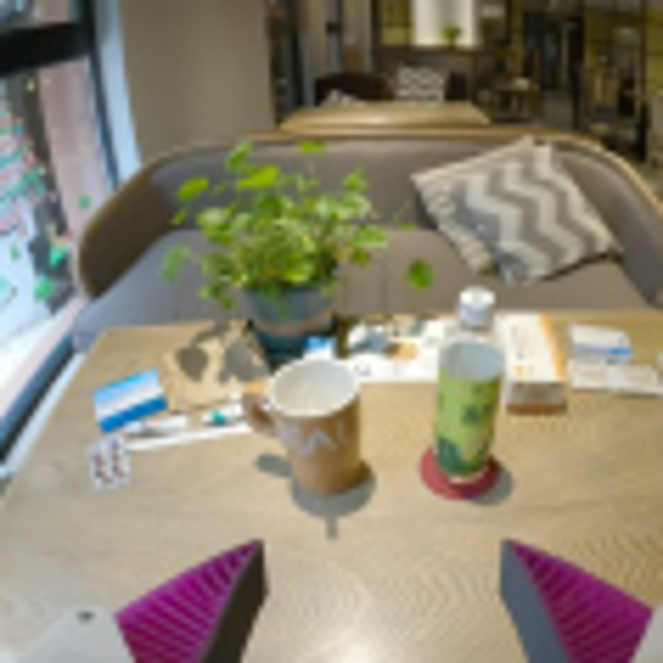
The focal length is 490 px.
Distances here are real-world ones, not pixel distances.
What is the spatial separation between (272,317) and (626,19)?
6.539 meters

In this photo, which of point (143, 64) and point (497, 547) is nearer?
point (497, 547)

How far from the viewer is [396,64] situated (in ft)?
13.606

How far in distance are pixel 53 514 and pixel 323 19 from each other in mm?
5293

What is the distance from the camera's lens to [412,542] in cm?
45.2

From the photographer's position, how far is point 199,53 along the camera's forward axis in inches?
86.76

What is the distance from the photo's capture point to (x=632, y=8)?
4.229 m

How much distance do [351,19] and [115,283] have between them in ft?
17.599

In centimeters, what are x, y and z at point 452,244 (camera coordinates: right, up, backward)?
(37.1, 27.6, -148.5)

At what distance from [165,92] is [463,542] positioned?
2.184 metres

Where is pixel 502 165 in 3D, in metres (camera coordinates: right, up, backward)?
(0.517, 0.522, -1.396)

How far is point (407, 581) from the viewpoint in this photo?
417 mm

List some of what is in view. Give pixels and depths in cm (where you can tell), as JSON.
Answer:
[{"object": "red coaster", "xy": [446, 480], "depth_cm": 51.1}, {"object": "blue-and-white box", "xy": [120, 407], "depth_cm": 63.0}, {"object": "round wooden table", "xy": [401, 581], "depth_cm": 41.7}, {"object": "striped cushion", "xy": [502, 216], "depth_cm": 132.0}, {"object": "potted green plant", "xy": [289, 250], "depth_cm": 62.5}, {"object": "clear plastic water bottle", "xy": [469, 379]}]

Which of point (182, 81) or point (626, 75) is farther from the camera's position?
point (626, 75)

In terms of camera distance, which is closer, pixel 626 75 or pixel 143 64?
pixel 143 64

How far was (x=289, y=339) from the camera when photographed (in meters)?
0.710

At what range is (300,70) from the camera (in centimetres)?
418.7

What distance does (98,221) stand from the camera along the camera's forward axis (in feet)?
4.591
